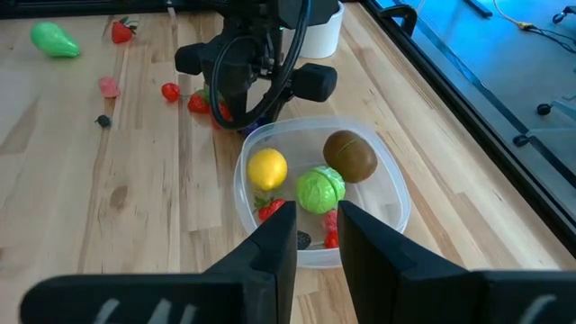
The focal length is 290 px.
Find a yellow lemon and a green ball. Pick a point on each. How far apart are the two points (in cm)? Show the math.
Yellow lemon: pixel (266, 165), depth ≈ 31.0 cm
Green ball: pixel (320, 190), depth ≈ 29.9 cm
Offset in the image plane ≈ 6.2 cm
Depth offset = 31.0 − 29.9 = 1.1 cm
Total distance = √(offset in the image plane² + depth offset²) = √(6.2² + 1.1²) = 6.3 cm
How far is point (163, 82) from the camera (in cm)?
45.5
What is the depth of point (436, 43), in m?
2.54
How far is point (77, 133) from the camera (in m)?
0.38
